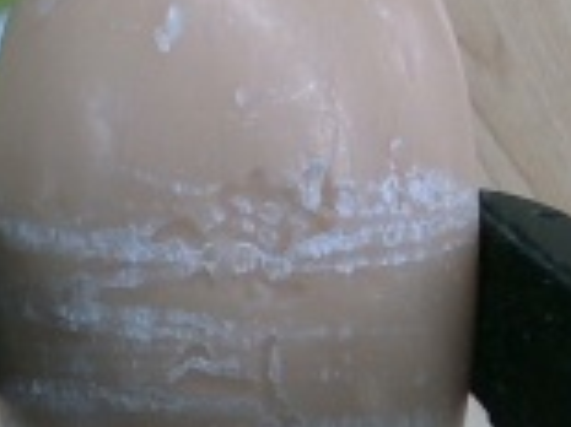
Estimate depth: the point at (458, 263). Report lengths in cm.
Roughly 8.3 cm.
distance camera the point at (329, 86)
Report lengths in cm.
Roughly 7.3 cm.
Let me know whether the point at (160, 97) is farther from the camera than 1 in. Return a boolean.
True
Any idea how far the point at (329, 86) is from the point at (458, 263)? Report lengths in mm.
Roughly 23 mm.
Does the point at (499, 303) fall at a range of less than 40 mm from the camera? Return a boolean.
False
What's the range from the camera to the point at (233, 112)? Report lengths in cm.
Roughly 7.0 cm.
